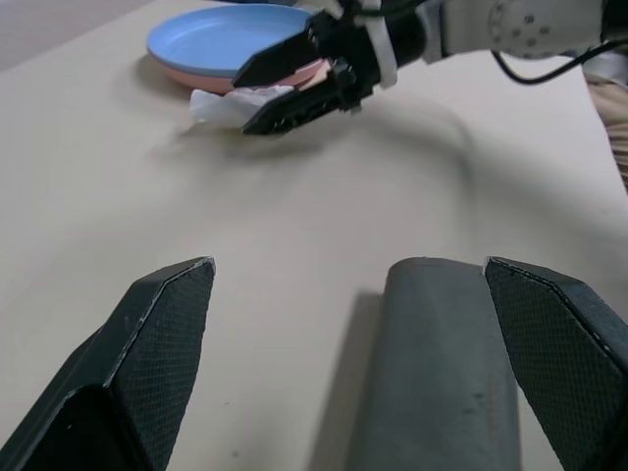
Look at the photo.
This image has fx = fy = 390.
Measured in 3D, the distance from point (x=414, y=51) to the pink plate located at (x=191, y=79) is 21cm.
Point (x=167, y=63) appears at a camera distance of 37cm.
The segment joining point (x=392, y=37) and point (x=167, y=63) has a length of 22cm.
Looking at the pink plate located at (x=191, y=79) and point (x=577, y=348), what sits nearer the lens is point (x=577, y=348).
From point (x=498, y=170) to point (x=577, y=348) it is 27cm.
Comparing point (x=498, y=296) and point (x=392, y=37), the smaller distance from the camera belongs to point (x=498, y=296).
